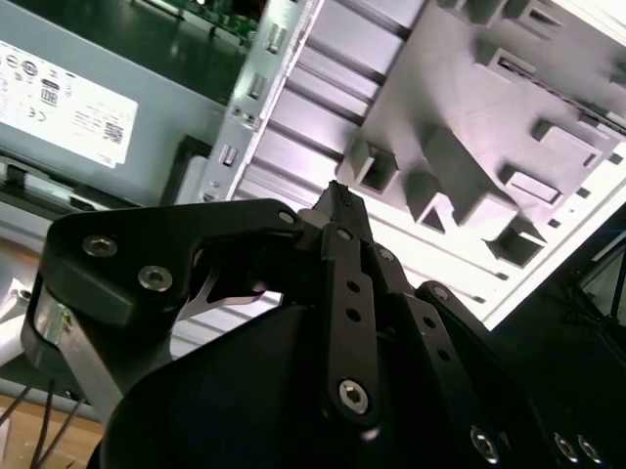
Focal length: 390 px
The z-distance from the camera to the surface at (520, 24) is 11.5 in.
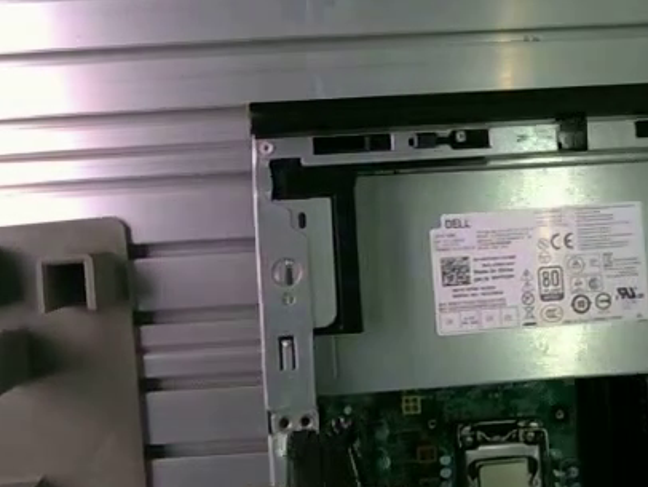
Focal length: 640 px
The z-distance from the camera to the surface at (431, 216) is 8.9 in.
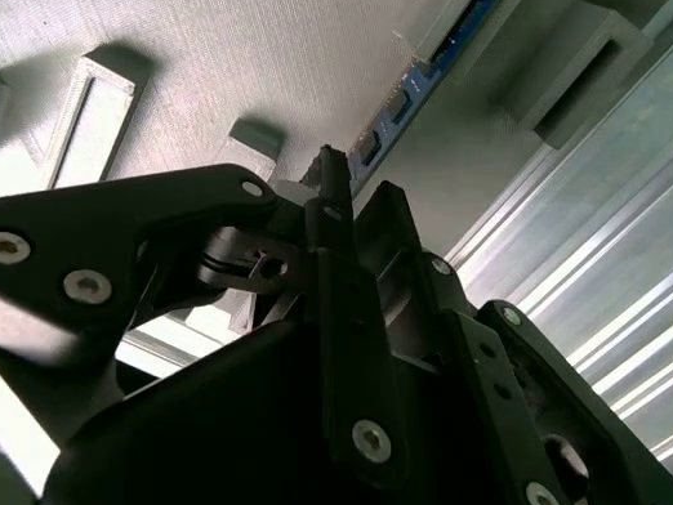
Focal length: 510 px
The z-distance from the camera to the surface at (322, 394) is 2.9 in.
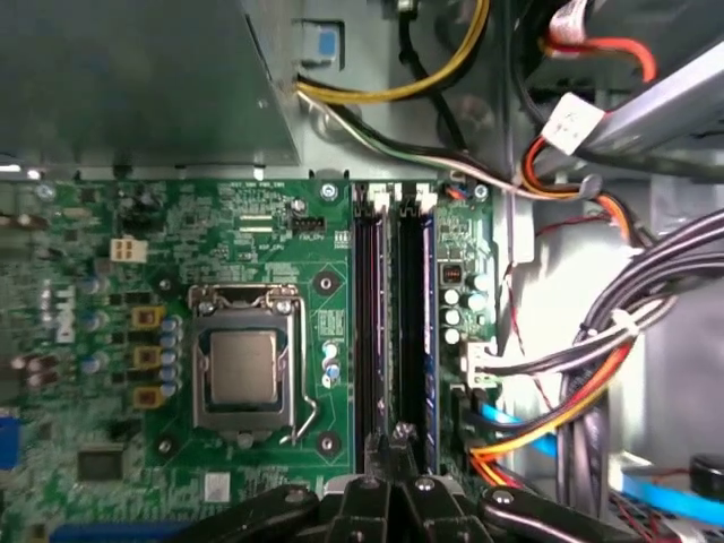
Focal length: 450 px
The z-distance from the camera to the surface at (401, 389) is 8.1 in.
